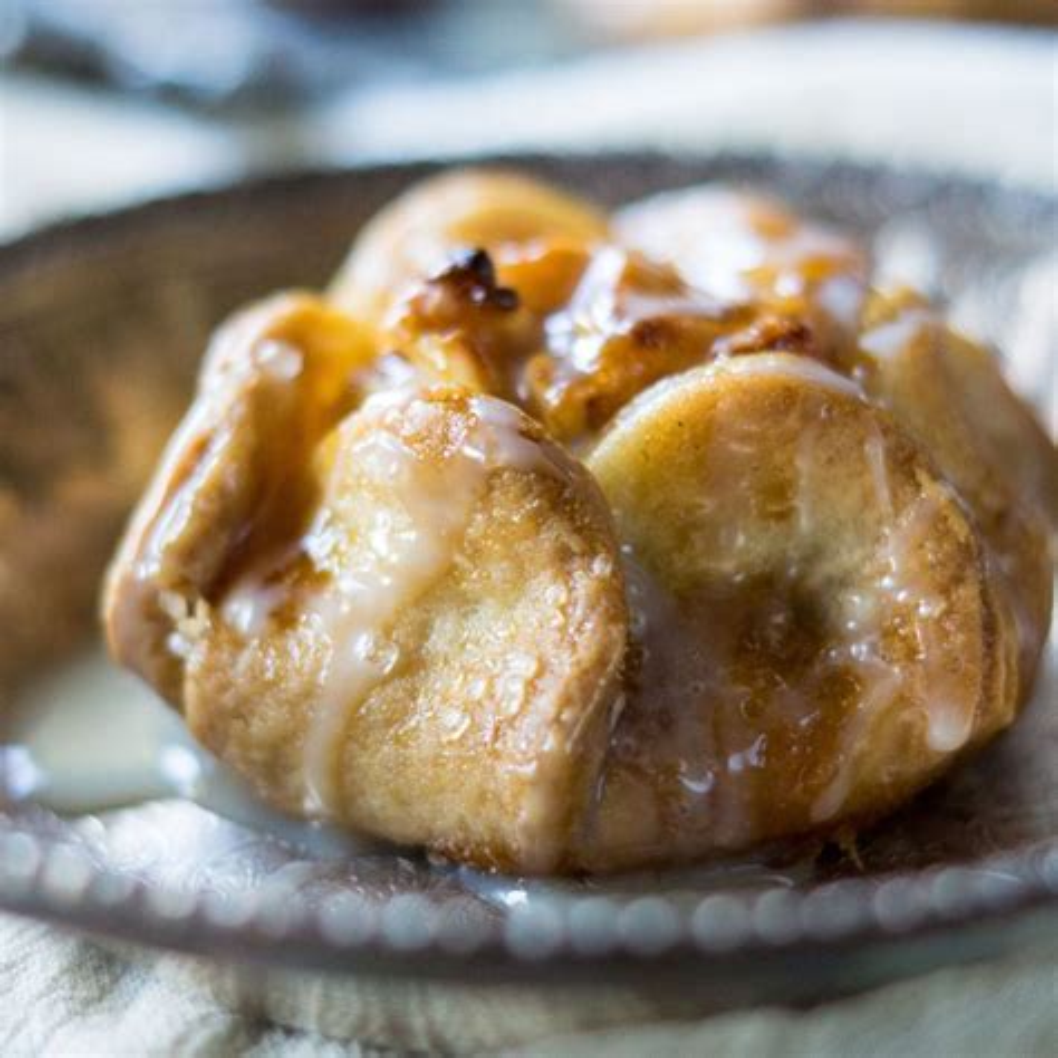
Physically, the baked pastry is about 4.1 in in length.
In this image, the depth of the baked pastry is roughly 11.3 in.
